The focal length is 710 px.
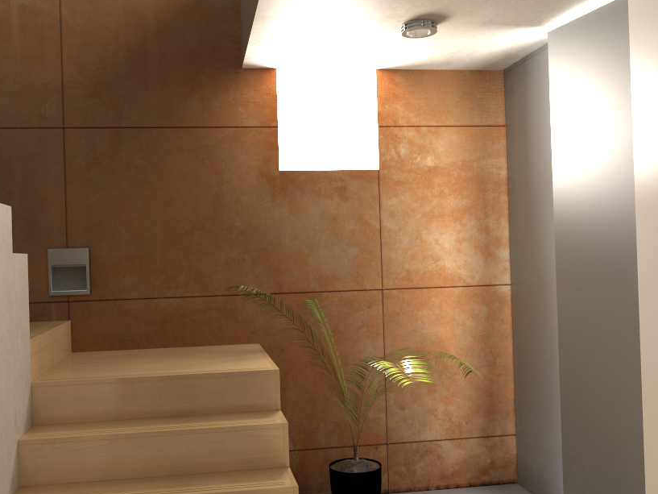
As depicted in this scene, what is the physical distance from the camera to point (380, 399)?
4.25m

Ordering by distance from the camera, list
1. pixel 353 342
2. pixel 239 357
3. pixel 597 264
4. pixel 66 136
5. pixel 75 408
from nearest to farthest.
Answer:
1. pixel 75 408
2. pixel 597 264
3. pixel 239 357
4. pixel 66 136
5. pixel 353 342

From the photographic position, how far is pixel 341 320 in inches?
166

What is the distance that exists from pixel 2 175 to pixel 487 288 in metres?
2.89

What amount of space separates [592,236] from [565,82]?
76 cm

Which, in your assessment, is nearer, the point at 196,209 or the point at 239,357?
the point at 239,357

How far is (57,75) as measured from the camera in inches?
155

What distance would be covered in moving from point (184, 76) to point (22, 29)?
0.92 metres

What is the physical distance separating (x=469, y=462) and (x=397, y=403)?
1.90ft

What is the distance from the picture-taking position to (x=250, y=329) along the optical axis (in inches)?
162

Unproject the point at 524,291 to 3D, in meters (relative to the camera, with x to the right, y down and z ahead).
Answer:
(1.14, 0.26, 4.23)

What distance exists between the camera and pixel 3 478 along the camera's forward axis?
2.48 meters

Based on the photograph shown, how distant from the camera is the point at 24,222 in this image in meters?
3.89

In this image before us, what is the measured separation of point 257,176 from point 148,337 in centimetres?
111

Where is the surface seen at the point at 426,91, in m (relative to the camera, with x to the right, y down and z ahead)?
(0.59, -0.94, 4.34)

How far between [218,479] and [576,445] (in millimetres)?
1778

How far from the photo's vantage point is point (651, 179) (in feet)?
8.88

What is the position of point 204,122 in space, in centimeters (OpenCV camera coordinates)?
(-72, -71, 409)

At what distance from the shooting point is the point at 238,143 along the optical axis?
4.12 meters

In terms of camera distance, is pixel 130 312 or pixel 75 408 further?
pixel 130 312

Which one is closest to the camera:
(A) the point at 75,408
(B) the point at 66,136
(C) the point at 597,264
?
(A) the point at 75,408

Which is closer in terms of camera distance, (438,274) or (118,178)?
(118,178)

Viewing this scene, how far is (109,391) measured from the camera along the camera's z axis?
3.00 metres
